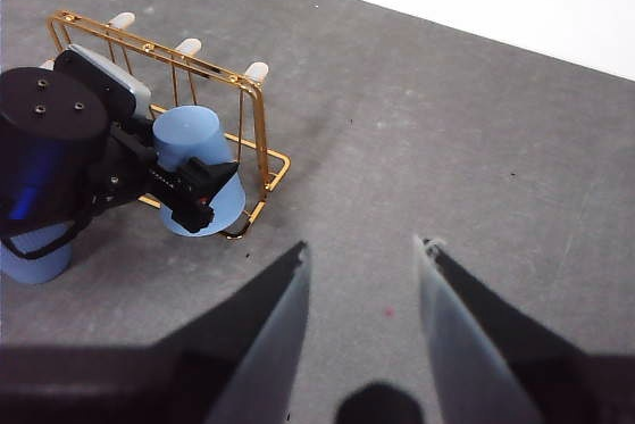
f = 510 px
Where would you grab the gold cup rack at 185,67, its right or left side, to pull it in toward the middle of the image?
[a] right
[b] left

a

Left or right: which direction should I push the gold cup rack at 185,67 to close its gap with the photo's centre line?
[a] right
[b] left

a

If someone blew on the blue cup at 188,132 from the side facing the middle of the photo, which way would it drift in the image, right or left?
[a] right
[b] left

b

